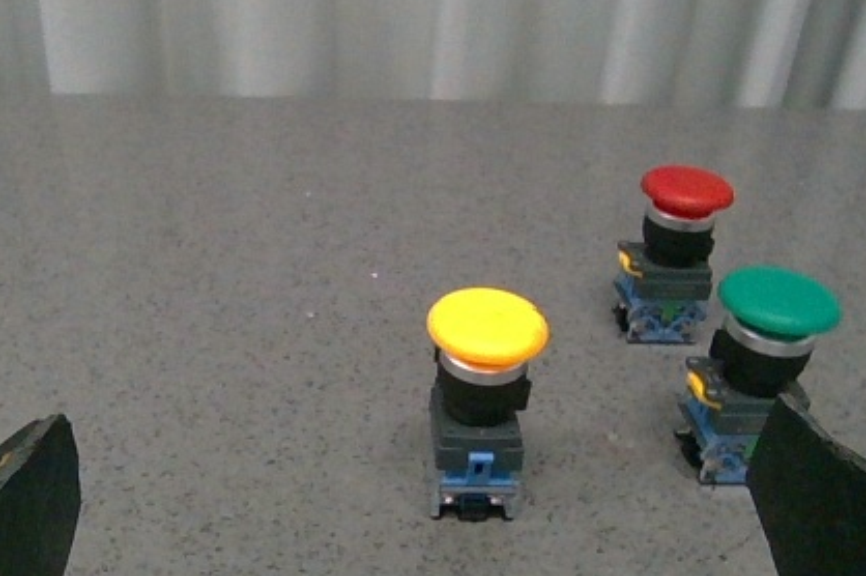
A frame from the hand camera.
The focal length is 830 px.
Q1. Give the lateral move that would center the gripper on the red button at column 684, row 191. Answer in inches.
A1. right 5.6 inches

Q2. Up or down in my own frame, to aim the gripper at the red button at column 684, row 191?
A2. down

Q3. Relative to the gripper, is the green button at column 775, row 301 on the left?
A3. no

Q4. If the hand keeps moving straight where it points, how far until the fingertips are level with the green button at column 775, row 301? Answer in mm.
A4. roughly 157 millimetres

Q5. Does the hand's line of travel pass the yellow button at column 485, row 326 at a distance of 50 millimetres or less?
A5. no

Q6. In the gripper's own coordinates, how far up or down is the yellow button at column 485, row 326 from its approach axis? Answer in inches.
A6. down 3.2 inches

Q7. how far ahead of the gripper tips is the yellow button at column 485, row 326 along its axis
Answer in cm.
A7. roughly 13.8 centimetres

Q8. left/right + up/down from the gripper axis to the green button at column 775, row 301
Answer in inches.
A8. right 5.6 inches / down 3.4 inches

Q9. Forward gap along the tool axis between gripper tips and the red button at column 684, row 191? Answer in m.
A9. roughly 0.241 metres

